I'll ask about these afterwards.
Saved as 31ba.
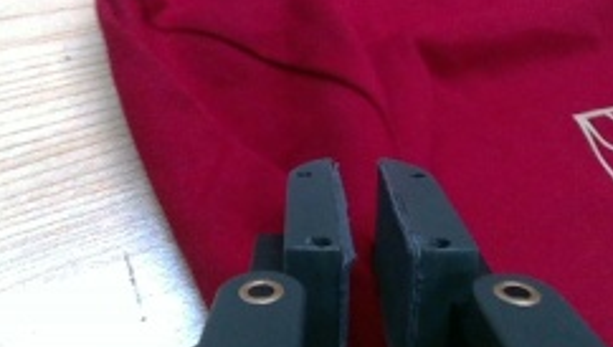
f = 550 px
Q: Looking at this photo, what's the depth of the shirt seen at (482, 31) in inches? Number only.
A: 7.5
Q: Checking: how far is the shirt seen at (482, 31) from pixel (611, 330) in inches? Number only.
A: 4.1
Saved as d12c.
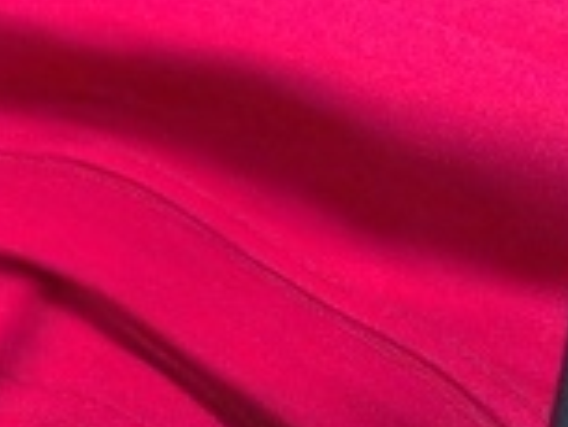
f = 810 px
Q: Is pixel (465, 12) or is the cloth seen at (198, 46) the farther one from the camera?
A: pixel (465, 12)
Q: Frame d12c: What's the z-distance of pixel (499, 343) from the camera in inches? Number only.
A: 6.2
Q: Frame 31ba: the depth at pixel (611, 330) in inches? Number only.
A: 5.3
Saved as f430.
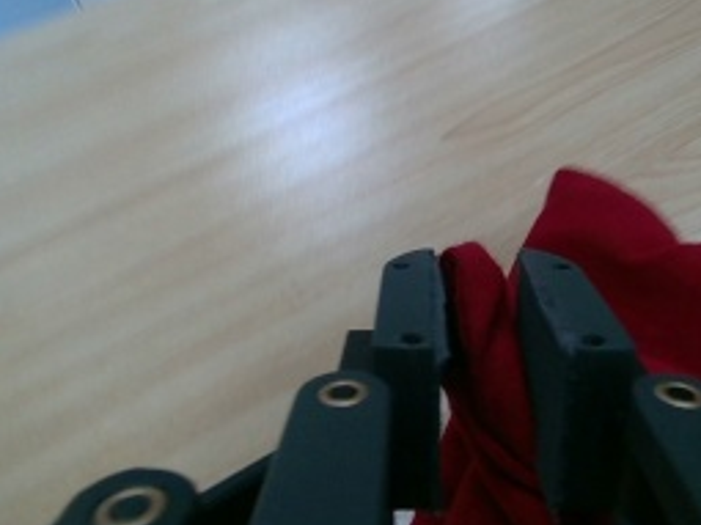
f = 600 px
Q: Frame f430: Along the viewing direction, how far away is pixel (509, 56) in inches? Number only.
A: 8.5
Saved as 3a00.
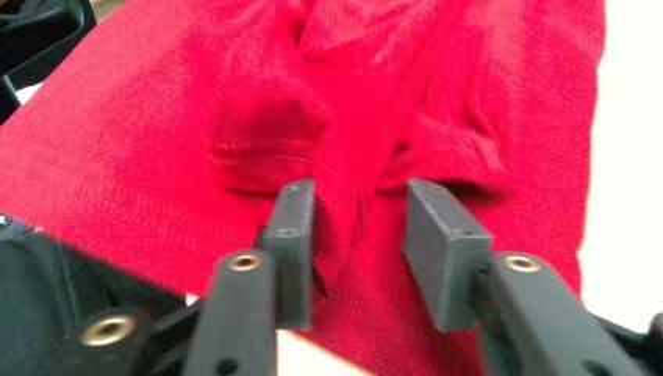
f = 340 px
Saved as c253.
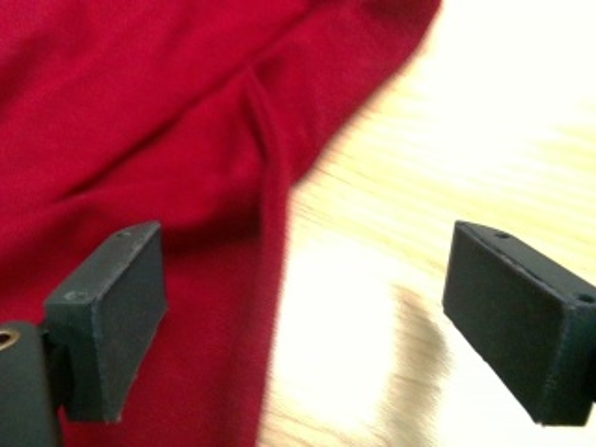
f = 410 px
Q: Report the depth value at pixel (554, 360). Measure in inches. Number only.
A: 2.7
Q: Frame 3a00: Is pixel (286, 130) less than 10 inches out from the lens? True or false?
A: true
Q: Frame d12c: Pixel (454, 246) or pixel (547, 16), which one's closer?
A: pixel (454, 246)
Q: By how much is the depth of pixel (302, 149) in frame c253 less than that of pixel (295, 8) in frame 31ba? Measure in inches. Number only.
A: 1.8
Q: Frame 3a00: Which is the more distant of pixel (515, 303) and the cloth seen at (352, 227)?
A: cloth seen at (352, 227)
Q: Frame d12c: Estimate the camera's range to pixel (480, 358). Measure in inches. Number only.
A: 6.1
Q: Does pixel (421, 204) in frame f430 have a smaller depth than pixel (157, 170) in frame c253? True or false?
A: false
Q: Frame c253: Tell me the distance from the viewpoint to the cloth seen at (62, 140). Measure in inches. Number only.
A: 4.9
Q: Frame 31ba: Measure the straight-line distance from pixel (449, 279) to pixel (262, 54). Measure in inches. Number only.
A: 4.3
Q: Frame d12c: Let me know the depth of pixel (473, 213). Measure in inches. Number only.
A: 6.8
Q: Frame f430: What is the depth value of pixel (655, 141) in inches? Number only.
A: 6.9
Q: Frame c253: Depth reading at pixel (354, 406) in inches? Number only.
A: 4.1
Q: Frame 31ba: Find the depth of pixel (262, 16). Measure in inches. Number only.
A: 6.9
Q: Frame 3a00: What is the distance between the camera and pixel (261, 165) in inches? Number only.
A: 4.5
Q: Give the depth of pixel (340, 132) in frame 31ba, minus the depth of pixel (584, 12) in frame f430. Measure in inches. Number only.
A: -2.9
